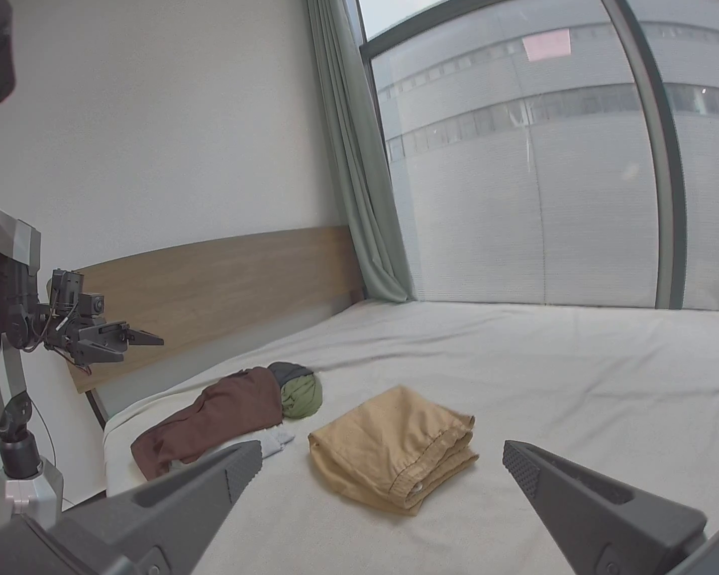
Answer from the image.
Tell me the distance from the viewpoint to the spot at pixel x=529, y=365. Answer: Approximately 56.1 centimeters
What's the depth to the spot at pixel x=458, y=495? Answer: Approximately 27.9 centimeters
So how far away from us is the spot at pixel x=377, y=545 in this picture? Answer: Approximately 23.3 centimeters
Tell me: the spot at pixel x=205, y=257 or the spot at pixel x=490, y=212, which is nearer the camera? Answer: The spot at pixel x=205, y=257
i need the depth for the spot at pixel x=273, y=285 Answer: Approximately 120.3 centimeters
